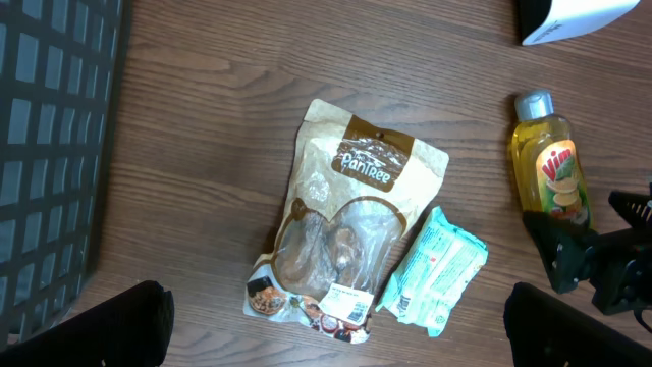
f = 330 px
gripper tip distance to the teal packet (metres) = 0.27
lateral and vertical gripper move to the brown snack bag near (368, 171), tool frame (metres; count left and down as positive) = -0.04, 0.06
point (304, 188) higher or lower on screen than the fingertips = higher
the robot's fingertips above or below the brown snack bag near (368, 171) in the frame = below
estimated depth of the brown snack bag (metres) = 0.34
